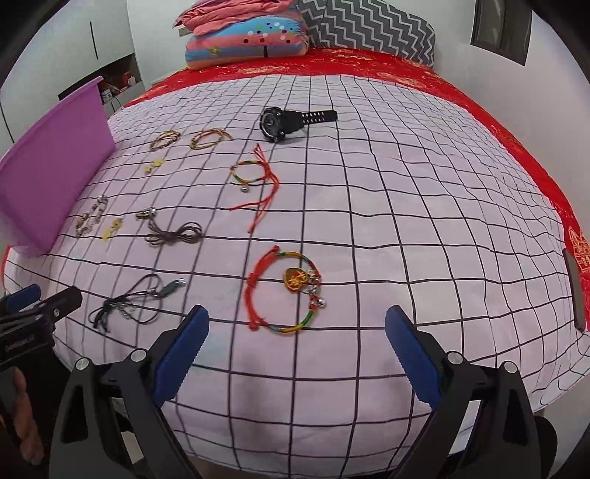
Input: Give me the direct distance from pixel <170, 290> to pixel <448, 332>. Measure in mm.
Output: 240 mm
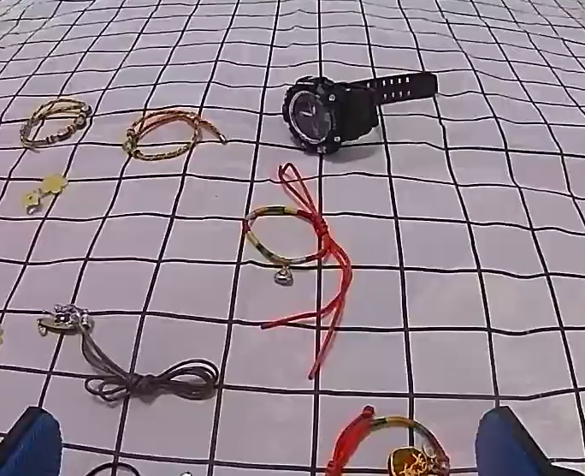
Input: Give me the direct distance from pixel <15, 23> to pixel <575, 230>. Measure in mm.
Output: 651 mm
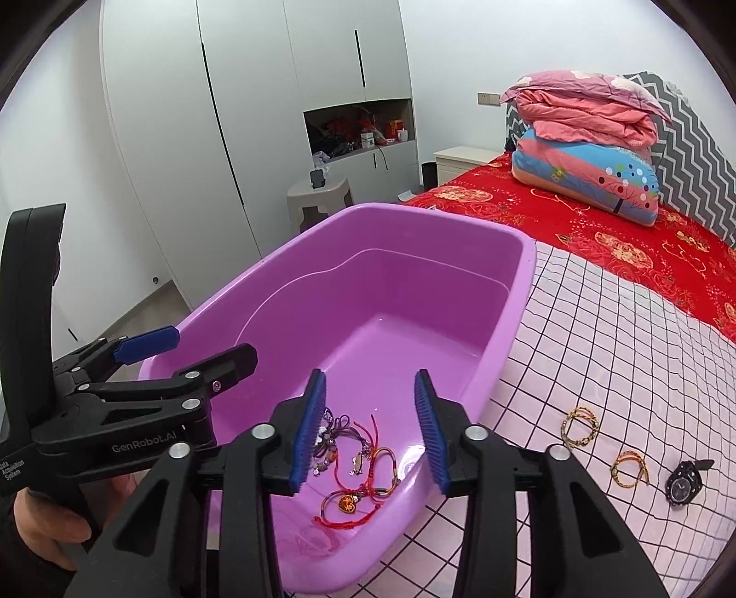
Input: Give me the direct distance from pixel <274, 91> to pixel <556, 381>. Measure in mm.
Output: 1711 mm
